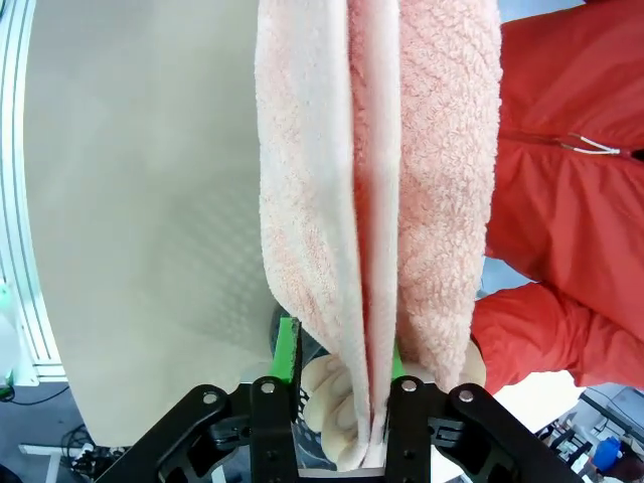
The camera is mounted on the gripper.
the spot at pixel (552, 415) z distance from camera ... 127.8 centimeters
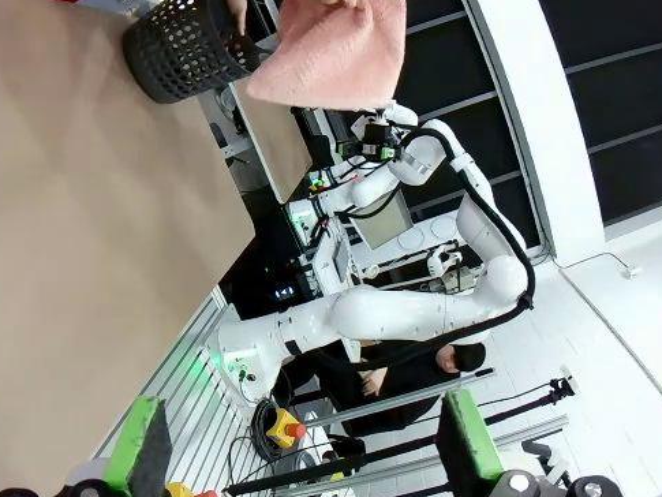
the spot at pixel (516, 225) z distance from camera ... 523.6 centimeters
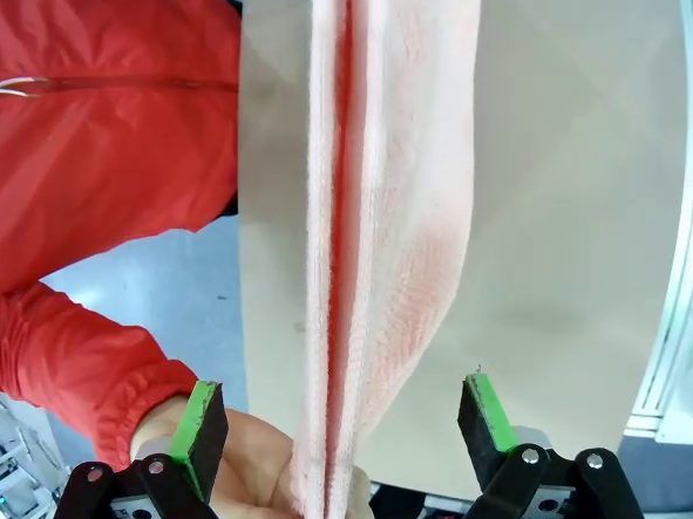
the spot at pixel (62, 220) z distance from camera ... 38.7 centimeters
